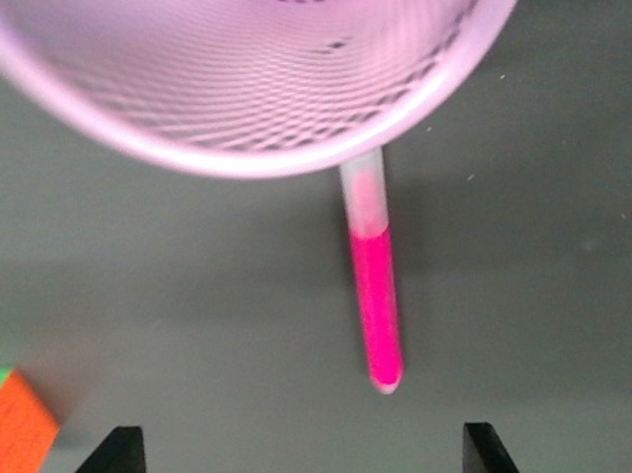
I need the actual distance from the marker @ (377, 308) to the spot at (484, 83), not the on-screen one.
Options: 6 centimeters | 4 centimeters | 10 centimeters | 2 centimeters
10 centimeters
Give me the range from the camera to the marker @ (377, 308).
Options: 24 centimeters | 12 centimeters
24 centimeters
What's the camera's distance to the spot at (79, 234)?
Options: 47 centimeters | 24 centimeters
24 centimeters
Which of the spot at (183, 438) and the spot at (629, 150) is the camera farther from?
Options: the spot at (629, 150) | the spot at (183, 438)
the spot at (183, 438)
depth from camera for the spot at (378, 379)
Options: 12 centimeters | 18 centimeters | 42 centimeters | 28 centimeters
28 centimeters
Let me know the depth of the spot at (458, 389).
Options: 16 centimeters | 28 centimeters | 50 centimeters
28 centimeters
